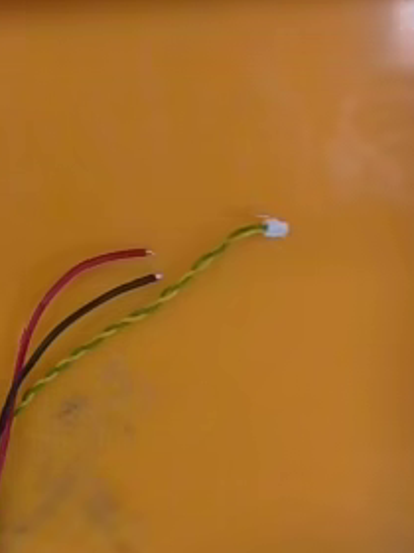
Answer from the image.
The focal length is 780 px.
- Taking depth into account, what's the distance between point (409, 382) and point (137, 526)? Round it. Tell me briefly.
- Close to 3 in.
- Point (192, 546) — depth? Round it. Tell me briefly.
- Estimated at 8 in.
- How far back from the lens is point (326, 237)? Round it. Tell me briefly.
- Point (326, 237) sits about 8 in away.
